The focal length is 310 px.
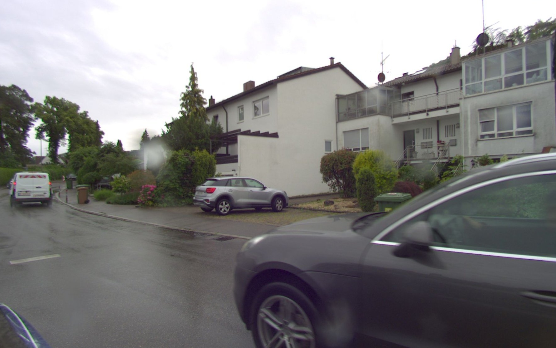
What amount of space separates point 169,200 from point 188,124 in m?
8.83

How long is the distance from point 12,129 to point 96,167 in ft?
166

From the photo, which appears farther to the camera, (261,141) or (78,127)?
(78,127)

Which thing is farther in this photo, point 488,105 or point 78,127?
point 78,127

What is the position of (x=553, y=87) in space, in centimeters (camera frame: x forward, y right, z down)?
(1441, 1256, -384)

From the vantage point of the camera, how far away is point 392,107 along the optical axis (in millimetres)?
22237

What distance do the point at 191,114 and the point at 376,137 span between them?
13.8 metres

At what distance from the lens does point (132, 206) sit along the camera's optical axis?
54.3 feet

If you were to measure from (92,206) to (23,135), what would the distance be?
212 feet

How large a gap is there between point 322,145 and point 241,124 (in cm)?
636

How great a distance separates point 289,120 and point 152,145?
54.7 ft

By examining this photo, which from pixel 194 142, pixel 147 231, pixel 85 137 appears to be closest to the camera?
pixel 147 231

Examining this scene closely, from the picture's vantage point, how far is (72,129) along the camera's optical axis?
7092cm

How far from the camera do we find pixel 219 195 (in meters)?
11.7

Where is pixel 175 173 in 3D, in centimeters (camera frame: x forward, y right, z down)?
(1538, -511, -2)

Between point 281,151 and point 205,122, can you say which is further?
point 205,122

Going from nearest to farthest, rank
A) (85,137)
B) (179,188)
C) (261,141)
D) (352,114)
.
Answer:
1. (179,188)
2. (261,141)
3. (352,114)
4. (85,137)

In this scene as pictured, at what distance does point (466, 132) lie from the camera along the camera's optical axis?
1716cm

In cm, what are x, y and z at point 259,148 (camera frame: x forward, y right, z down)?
(1937, -114, -154)

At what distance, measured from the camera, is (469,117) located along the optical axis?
672 inches

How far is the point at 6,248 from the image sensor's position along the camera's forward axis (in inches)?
258

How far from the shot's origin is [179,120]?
23.8 metres

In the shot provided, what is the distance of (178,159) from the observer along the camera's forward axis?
15310 millimetres
